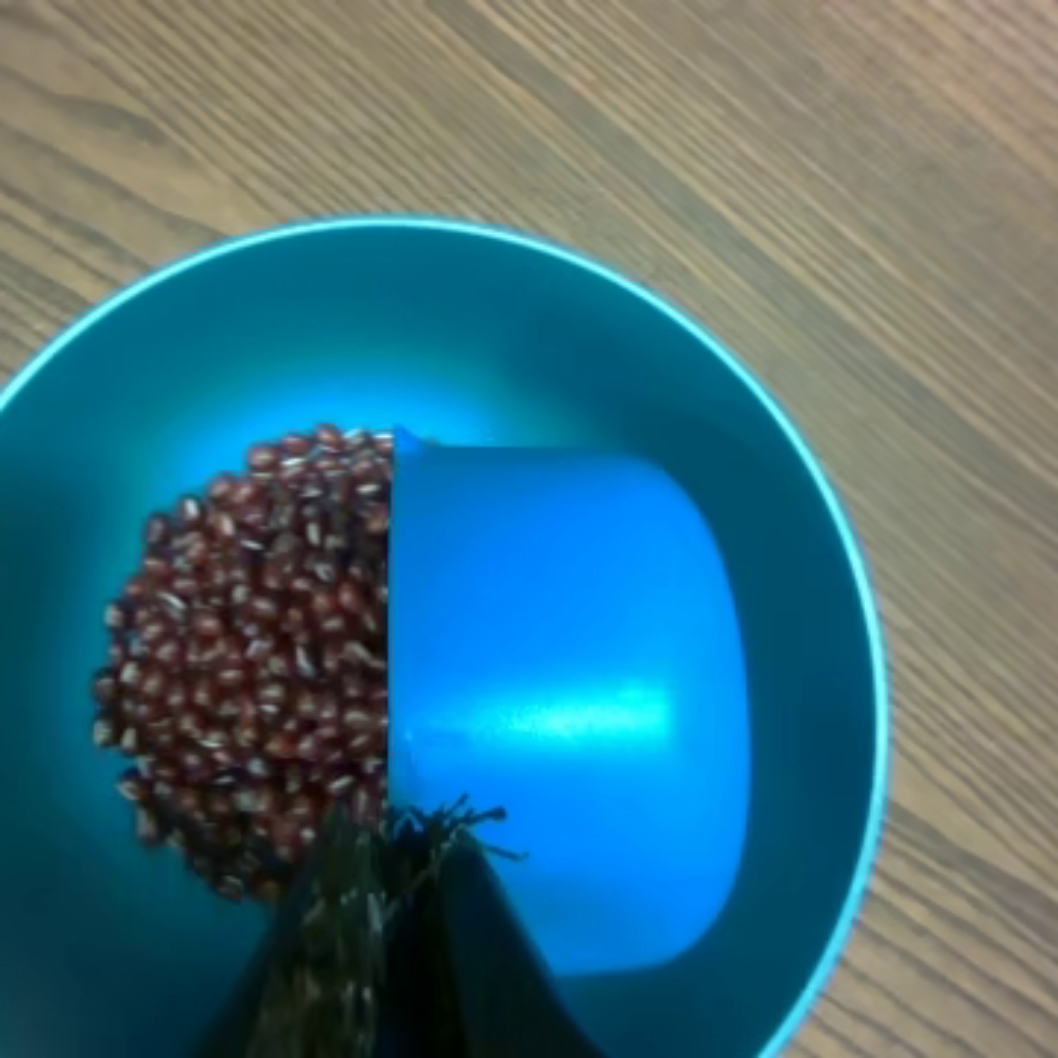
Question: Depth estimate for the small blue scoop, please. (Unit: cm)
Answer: The depth is 11 centimetres.

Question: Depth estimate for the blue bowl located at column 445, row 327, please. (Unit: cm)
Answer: The depth is 19 centimetres.

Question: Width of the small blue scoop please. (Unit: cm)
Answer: 4 centimetres, roughly.

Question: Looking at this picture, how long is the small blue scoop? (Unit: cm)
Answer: Somewhere around 7 centimetres.

